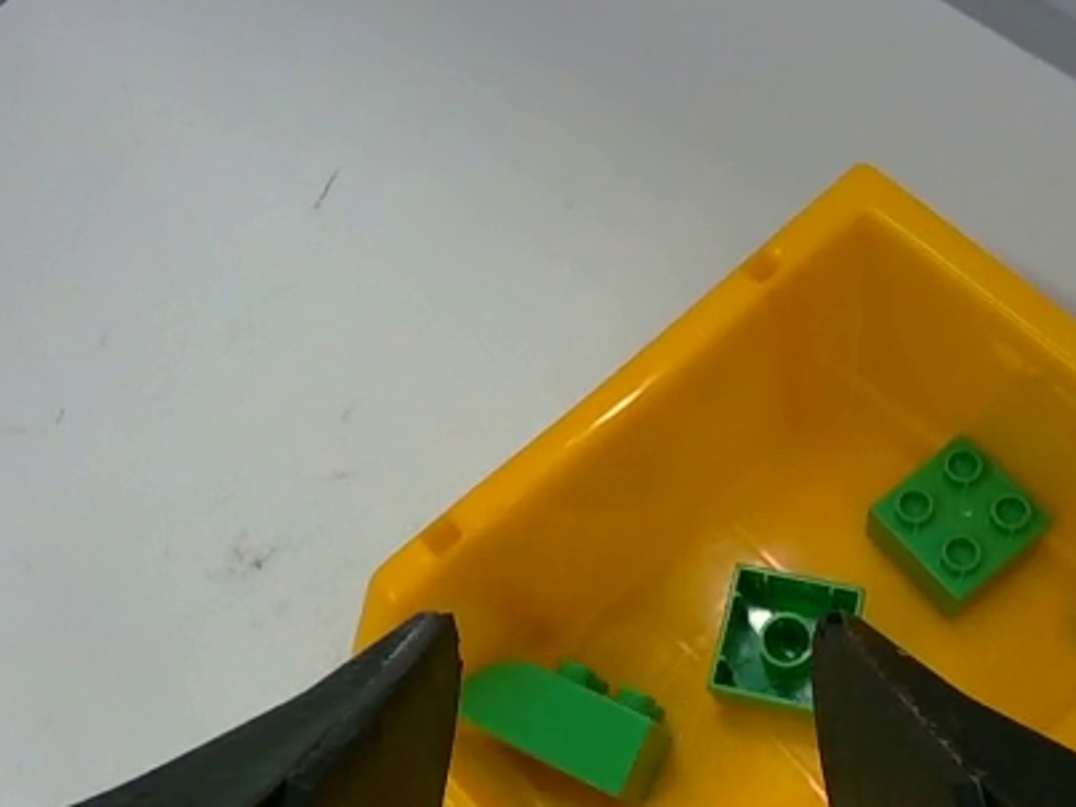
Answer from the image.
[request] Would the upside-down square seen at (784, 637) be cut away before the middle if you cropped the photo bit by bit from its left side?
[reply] no
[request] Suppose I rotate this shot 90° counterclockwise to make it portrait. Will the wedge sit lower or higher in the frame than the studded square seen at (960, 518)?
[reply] lower
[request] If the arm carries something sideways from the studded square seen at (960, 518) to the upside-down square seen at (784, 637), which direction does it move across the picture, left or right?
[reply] left
